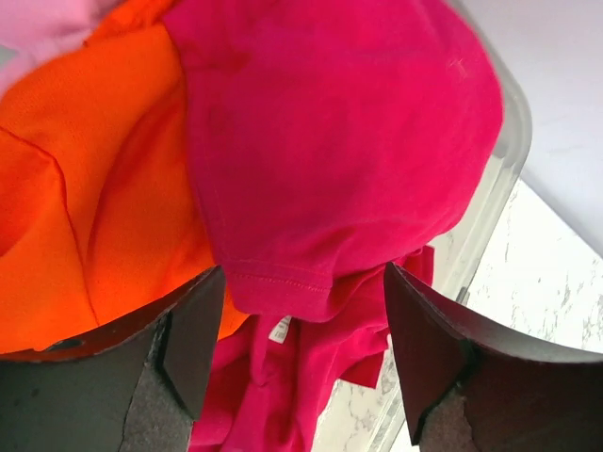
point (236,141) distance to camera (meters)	0.16
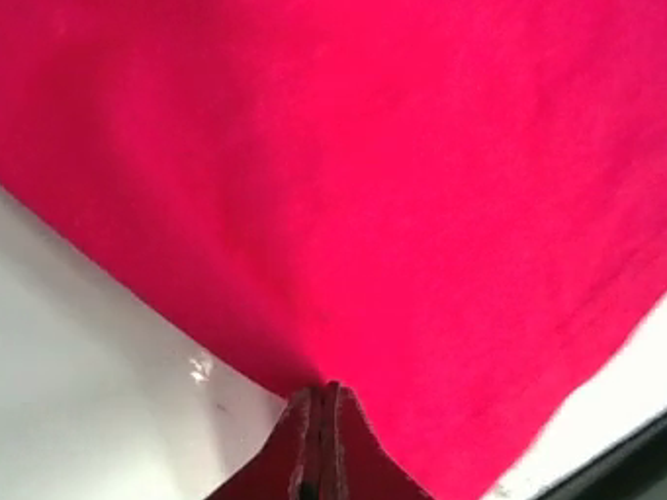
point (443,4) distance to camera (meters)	0.17
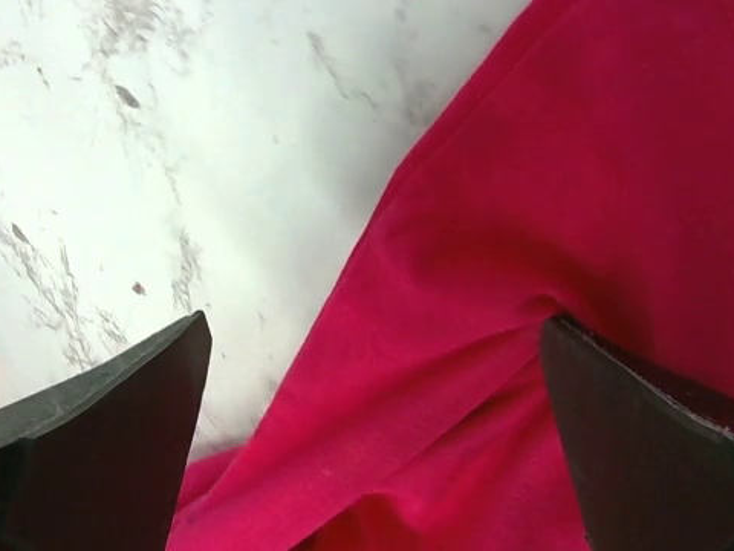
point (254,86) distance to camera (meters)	0.18
